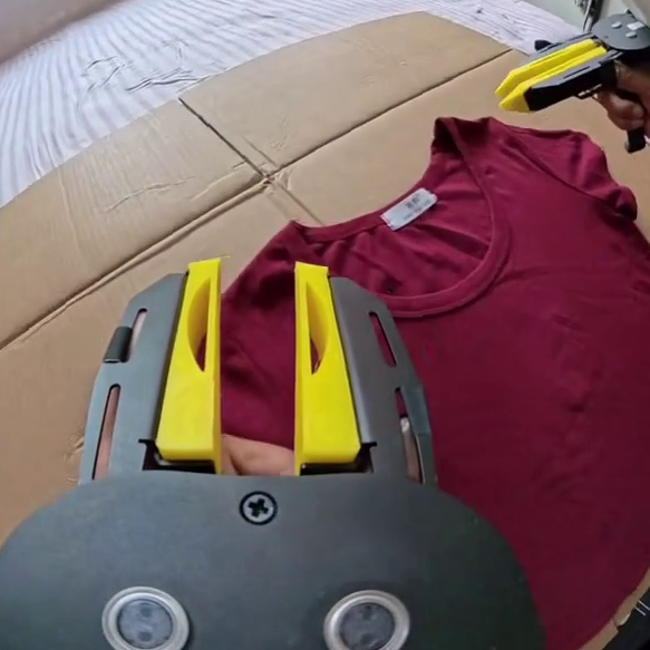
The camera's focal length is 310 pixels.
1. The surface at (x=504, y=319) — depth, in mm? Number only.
319
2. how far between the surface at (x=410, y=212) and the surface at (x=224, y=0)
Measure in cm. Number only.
126.1
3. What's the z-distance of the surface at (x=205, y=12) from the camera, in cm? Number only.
70.1
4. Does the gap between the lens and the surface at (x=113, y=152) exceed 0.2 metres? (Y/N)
Y.
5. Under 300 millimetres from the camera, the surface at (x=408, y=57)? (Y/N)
N.
